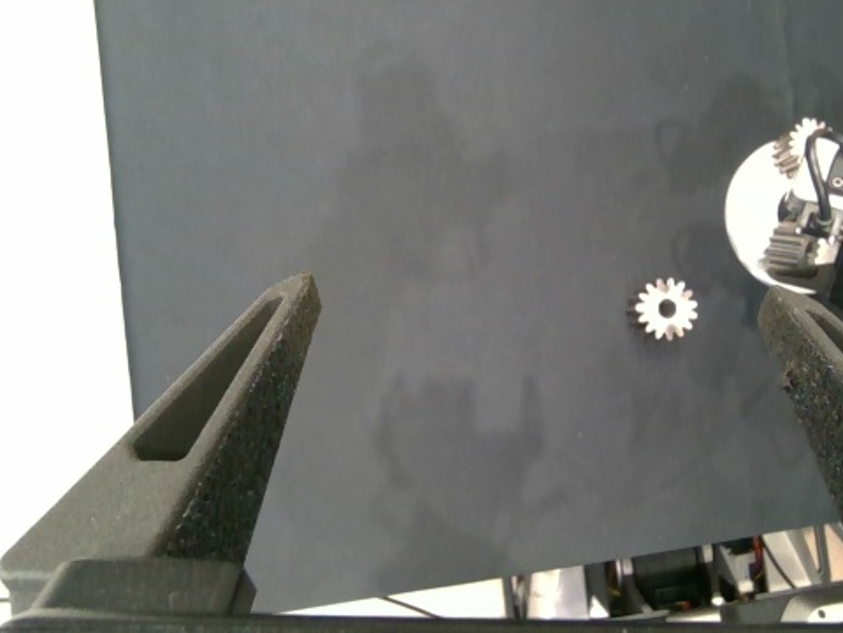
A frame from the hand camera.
Operator: Check whether the width of the smaller gear near (666, 306) is under 7.9 centimetres.
A) Yes
B) No
Robot: A) Yes
